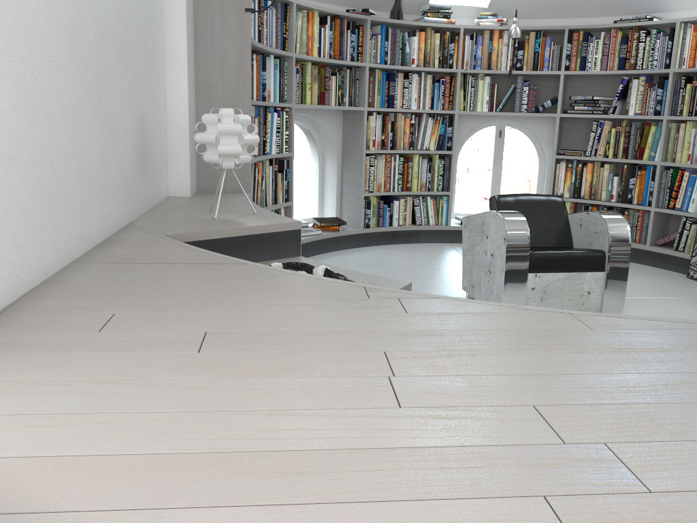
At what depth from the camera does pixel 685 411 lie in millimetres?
1088

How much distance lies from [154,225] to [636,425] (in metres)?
2.19

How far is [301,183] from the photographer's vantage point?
88.5ft

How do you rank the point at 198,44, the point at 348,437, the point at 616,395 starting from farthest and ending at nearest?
1. the point at 198,44
2. the point at 616,395
3. the point at 348,437

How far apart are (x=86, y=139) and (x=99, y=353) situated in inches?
44.6

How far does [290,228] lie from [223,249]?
0.36 meters

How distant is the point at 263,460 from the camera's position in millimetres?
894

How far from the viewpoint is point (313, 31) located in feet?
16.0

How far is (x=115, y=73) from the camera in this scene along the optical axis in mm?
2492

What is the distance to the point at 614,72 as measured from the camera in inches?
208

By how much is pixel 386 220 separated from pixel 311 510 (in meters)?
5.02

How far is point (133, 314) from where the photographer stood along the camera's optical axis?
4.97 feet

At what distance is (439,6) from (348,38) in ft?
3.16

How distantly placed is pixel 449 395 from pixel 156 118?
105 inches

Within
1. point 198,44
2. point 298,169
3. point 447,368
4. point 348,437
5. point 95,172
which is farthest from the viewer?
point 298,169

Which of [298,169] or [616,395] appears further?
[298,169]

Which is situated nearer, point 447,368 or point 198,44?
point 447,368

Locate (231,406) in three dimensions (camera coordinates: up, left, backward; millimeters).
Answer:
(-285, 205, -1052)

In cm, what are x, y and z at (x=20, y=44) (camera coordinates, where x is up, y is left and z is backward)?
(53, 88, -161)

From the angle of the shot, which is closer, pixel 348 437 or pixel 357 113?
pixel 348 437

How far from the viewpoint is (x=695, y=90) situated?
487 centimetres

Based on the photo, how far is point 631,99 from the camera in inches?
208

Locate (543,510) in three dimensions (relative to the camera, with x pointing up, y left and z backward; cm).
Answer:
(-35, -26, -80)
